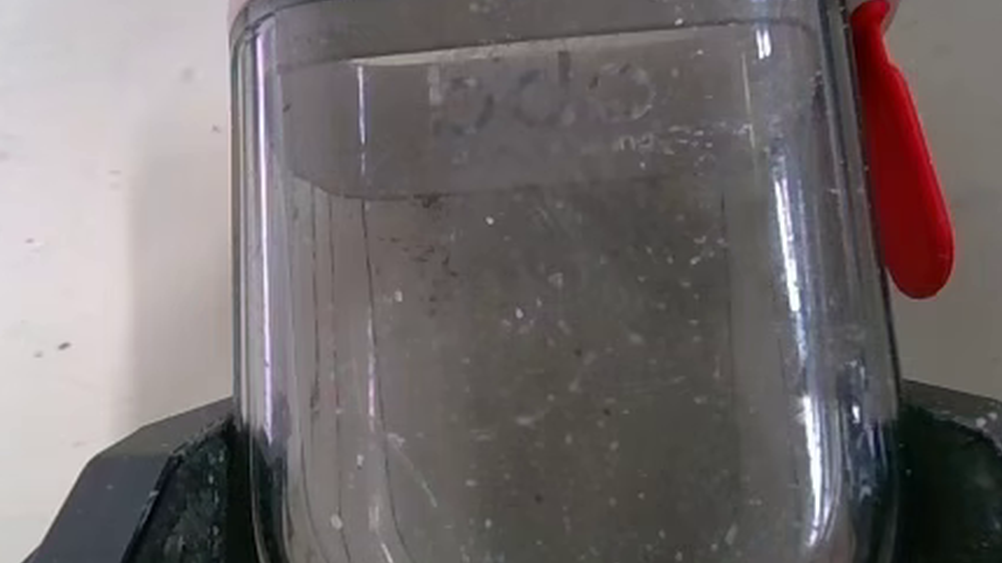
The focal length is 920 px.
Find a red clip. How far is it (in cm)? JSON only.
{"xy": [914, 220], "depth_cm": 9.2}
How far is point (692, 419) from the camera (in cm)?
8.4
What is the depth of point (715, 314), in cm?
8.5
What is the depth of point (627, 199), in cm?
8.8
